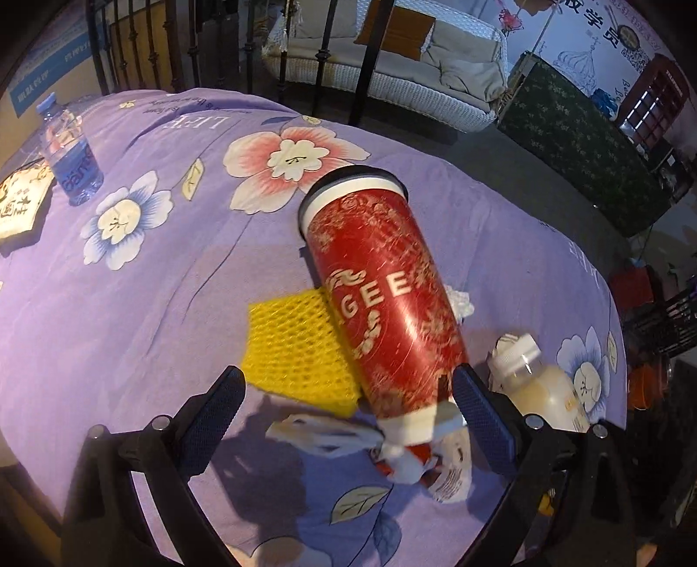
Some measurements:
**the depth at the spot at pixel (280,378)? (Unit: cm)**
17.0cm.

**closer one? the spot at pixel (214,467) / the spot at pixel (482,429)**
The spot at pixel (482,429).

**Along the viewing direction, how far away is the red paper cup at pixel (379,284)? (Unit: cm)**
13.8cm.

**Which object, the spot at pixel (367,261) or the purple flowered cloth at pixel (131,305), has more distance to the camera?**
The purple flowered cloth at pixel (131,305).

**Can you tell how far the spot at pixel (287,293) is from the camera? (Unit: cm)**
20.6cm.

**Work out how far the spot at pixel (338,397) is from the camera's viewpoint. (Unit: cm)**
16.6cm.

